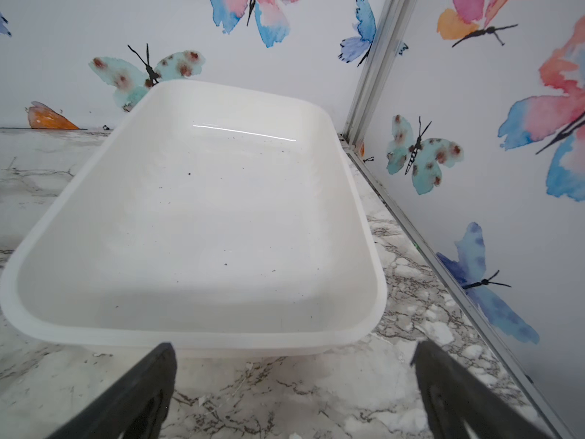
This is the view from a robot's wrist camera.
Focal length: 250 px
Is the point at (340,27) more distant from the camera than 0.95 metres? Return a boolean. false
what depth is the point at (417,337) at The point at (417,337) sits about 0.235 metres away.
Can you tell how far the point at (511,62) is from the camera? 0.293 metres from the camera.
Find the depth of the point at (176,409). It's about 0.165 metres away.
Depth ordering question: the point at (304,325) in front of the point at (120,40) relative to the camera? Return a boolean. true
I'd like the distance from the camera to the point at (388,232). Roughly 0.321 metres from the viewpoint.
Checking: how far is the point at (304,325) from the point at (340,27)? Around 0.433 metres, point to point.
